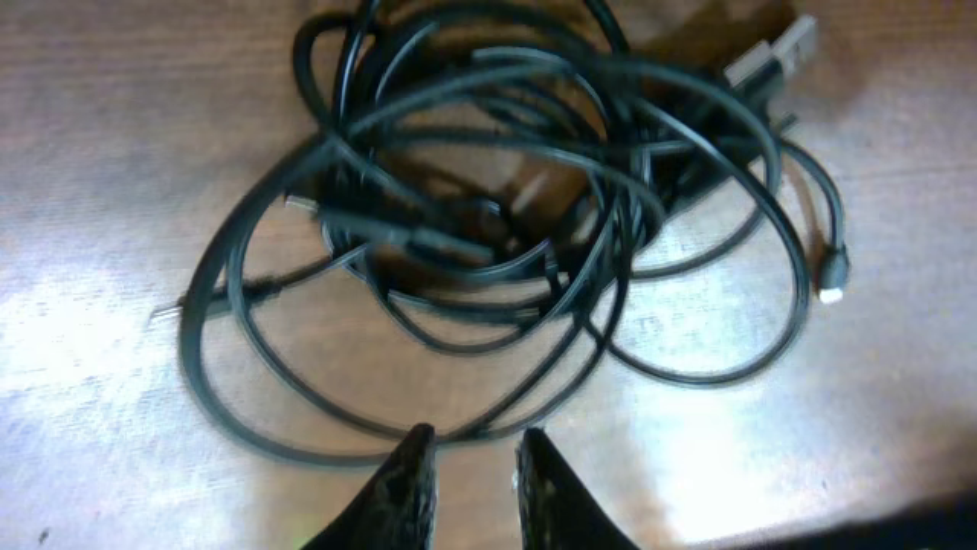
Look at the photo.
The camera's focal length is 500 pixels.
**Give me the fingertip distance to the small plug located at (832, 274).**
6.2 inches away.

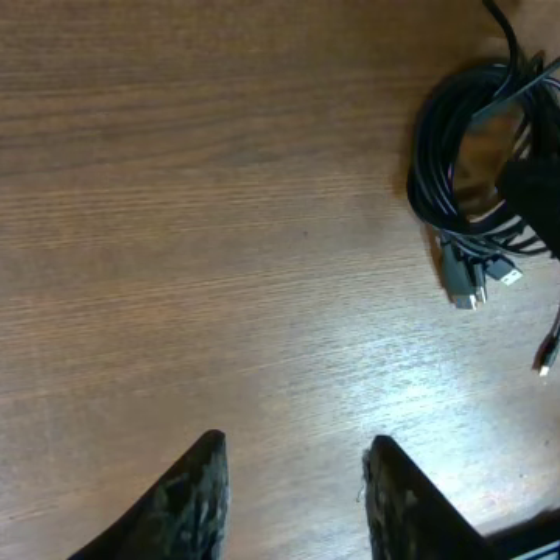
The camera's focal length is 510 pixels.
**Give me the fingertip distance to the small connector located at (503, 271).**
9.4 inches away.

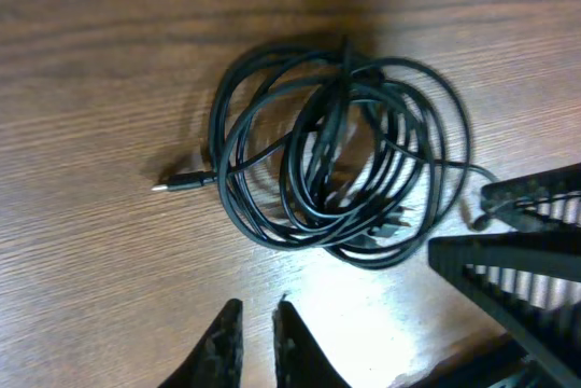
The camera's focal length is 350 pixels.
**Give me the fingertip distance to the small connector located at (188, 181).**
3.4 inches away.

